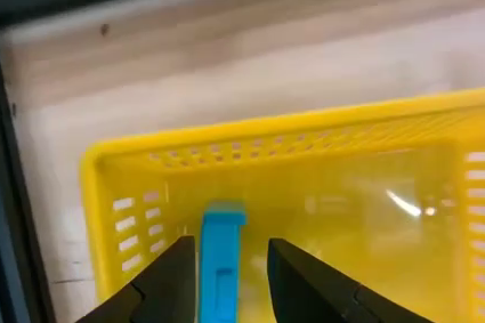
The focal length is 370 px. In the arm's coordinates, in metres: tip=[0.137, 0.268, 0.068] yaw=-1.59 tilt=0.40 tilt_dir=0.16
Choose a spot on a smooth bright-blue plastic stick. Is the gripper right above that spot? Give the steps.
Smooth bright-blue plastic stick: at (219, 287)
Where the gripper would land: (231, 253)
Offset right in the image ≈ -0.005 m
Offset up in the image ≈ -0.012 m
Image right, in the arm's axes = (cos(yaw), sin(yaw)) = (cos(-1.59), sin(-1.59)) = (-0.019, -1.000)
Image up, in the arm's axes = (-sin(yaw), cos(yaw)) = (1.000, -0.019)
Move = offset right * image right + offset up * image up = -0.005 * (-0.019, -1.000) + (-0.012) * (1.000, -0.019) = (-0.012, 0.005) m
Target = tip + move = (0.137, 0.268) + (-0.012, 0.005) = (0.125, 0.273) m
Length of the move = sqrt((-0.012)^2 + 0.005^2) = 0.013 m
Lined up (within 0.02 m)? 0.013 < 0.02, so yes
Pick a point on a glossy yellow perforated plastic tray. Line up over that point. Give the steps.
Glossy yellow perforated plastic tray: at (423, 159)
Where the gripper would land: (231, 253)
Offset right in the image ≈ 0.079 m
Offset up in the image ≈ 0.037 m
Image right, in the arm's axes = (cos(yaw), sin(yaw)) = (cos(-1.59), sin(-1.59)) = (-0.019, -1.000)
Image up, in the arm's axes = (-sin(yaw), cos(yaw)) = (1.000, -0.019)
Move = offset right * image right + offset up * image up = 0.079 * (-0.019, -1.000) + 0.037 * (1.000, -0.019) = (0.035, -0.080) m
Target = tip + move = (0.137, 0.268) + (0.035, -0.080) = (0.172, 0.188) m
Length of the move = sqrt(0.035^2 + (-0.080)^2) = 0.087 m
Lined up to begin with (within 0.02 m)? 0.087 >= 0.02, so no
